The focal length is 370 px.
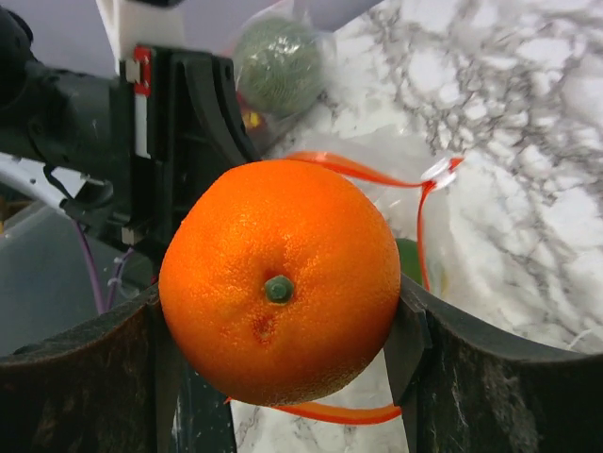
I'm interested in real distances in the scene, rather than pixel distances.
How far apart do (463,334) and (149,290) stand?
0.297 feet

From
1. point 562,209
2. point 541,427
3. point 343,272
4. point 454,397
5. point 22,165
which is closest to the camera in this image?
point 541,427

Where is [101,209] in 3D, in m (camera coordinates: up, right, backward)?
(0.019, -0.211, -0.385)

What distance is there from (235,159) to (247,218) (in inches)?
4.02

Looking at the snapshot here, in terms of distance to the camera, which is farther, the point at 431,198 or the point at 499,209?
the point at 431,198

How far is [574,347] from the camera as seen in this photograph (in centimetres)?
26.6

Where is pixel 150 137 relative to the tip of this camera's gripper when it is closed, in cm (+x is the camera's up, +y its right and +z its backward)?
(6.1, -6.5, -2.5)

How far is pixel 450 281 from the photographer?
1.076ft

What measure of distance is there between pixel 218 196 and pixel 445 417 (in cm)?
7.8

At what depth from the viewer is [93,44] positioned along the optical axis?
1.813ft

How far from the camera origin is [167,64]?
167mm

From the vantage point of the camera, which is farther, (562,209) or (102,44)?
(102,44)

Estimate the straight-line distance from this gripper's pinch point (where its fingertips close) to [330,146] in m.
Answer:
0.35

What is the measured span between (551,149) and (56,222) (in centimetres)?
79.4

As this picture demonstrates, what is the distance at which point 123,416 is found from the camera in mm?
84

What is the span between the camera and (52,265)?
25.02 inches

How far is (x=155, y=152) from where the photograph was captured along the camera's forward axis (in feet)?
0.58

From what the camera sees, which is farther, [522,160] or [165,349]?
[522,160]

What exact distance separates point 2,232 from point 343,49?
798 mm

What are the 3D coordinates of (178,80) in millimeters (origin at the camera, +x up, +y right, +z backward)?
(68, -58, -170)

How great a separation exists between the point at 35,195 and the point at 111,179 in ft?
0.91

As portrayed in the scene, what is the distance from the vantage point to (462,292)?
12.57 inches

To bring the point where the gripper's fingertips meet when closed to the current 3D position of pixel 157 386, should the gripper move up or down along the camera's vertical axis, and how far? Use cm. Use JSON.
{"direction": "down", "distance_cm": 2.6}

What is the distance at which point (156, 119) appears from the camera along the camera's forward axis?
0.17 m

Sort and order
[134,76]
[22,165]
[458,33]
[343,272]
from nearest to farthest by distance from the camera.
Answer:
[343,272] < [134,76] < [22,165] < [458,33]

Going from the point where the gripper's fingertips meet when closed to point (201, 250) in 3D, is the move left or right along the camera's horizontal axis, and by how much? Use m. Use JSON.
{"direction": "left", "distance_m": 0.020}

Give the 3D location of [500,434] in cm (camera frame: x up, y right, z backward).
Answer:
(-3.5, 3.4, -6.2)
